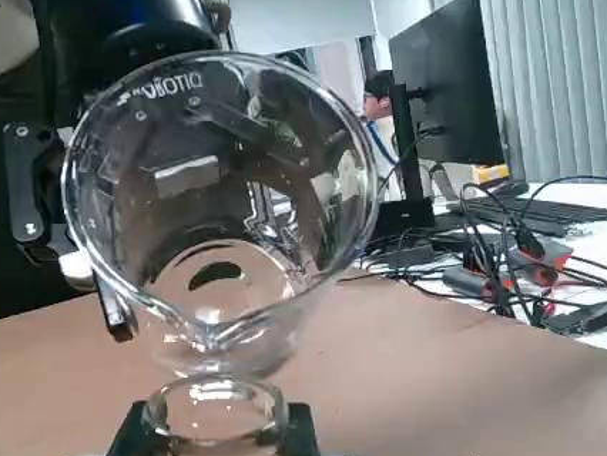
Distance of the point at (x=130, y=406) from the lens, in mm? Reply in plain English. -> The distance between the lens and the point at (x=130, y=406) is 641mm.
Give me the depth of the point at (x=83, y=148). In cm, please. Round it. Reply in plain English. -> The point at (x=83, y=148) sits 19cm from the camera.
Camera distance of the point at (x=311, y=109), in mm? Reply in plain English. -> From the viewpoint of this photo, the point at (x=311, y=109) is 194mm away.
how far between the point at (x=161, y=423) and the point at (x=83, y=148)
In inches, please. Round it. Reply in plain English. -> The vector from the point at (x=161, y=423) to the point at (x=83, y=148) has a length of 4in.
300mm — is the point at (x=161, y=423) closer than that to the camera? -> Yes
